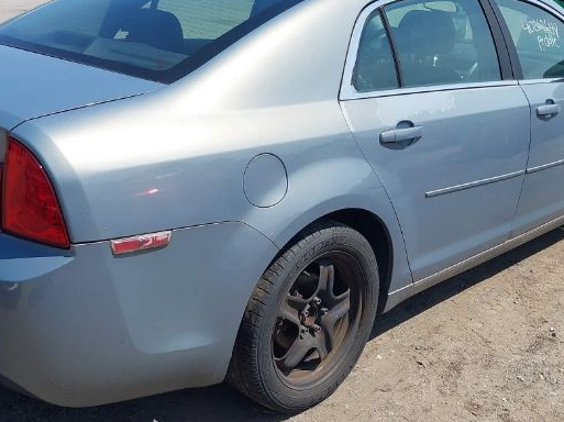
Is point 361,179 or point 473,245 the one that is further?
point 473,245

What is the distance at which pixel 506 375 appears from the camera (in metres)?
3.40

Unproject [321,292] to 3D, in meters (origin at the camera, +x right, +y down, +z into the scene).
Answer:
(0.15, 0.32, 2.98)

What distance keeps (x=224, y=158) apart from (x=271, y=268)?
452 millimetres

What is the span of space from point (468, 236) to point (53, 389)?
2.07 metres

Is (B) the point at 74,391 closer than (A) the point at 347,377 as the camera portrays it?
Yes

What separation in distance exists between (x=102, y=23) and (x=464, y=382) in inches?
84.8

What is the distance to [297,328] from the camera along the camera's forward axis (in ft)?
9.64

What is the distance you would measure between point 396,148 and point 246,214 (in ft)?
2.72

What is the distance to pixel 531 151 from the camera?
380 cm

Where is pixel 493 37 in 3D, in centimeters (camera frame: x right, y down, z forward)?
(101, -83, 371)

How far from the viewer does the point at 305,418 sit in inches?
119

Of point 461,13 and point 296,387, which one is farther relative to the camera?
point 461,13

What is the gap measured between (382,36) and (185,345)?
1513 millimetres

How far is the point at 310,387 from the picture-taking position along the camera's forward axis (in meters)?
3.02

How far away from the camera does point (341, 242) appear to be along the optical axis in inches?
113

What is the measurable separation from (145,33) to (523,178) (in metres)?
1.98

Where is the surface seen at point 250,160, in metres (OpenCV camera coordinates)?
(-0.10, -0.16, 2.51)

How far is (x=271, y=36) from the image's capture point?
2740mm

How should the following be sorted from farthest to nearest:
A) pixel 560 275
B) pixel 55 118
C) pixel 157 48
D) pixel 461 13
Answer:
pixel 560 275
pixel 461 13
pixel 157 48
pixel 55 118

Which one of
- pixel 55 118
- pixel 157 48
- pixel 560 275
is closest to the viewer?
pixel 55 118

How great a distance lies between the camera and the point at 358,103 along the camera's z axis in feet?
9.65

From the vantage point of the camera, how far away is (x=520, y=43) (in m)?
3.88
